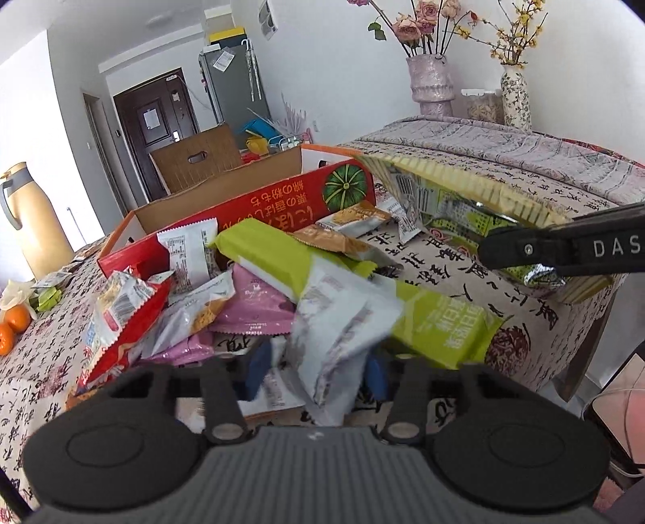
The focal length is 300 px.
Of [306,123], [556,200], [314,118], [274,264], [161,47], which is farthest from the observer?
[161,47]

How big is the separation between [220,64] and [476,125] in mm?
2882

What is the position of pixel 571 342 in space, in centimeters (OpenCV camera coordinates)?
(16.2, 4.7, 13.7)

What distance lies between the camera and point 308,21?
52.87 inches

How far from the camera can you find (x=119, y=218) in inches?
113.76

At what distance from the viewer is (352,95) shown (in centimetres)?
136.1

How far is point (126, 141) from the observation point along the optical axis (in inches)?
145.20

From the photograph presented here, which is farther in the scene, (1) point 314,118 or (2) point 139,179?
(2) point 139,179

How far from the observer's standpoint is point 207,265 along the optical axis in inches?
10.04

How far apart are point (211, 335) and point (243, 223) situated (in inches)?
3.89

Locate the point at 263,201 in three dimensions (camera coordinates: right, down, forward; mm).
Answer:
(-55, -70, 299)

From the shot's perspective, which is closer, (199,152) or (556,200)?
(556,200)

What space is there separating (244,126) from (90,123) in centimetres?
192.9

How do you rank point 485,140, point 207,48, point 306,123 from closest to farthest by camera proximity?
point 485,140, point 306,123, point 207,48

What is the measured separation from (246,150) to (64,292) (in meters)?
2.75

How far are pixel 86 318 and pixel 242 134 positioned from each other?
2.97 meters

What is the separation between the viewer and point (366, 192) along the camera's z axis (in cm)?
34.3

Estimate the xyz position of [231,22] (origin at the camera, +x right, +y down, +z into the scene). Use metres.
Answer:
(-1.052, -3.058, 2.675)

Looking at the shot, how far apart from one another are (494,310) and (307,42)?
76.69 inches

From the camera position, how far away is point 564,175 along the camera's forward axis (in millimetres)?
306

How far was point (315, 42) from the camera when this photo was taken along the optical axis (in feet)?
4.59

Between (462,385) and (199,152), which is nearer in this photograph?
(462,385)

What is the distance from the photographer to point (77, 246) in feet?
7.24
